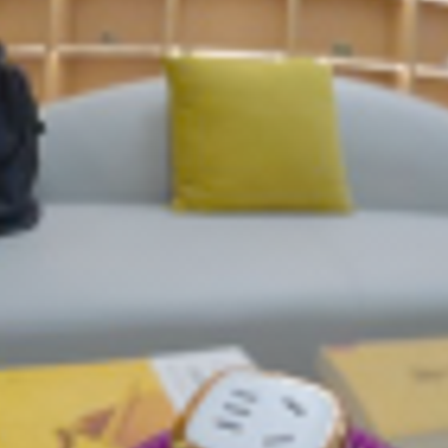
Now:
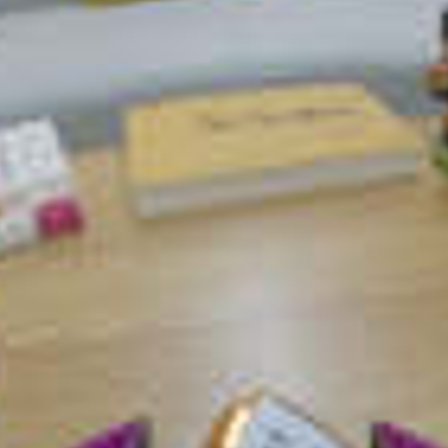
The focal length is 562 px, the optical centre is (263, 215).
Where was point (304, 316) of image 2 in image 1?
out of view
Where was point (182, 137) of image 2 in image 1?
[400, 385]
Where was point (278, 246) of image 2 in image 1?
out of view
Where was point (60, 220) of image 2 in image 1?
out of view
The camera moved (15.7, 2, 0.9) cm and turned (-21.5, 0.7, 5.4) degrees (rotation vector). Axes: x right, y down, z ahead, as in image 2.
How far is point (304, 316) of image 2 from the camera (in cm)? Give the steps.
Same point in image 1: out of view, so can't triangulate
Depth ≈ 28.6 cm
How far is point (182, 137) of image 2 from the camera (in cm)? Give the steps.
Same point in image 1: (400, 385)
Lens distortion: too large to triangulate
Depth ≈ 39.8 cm
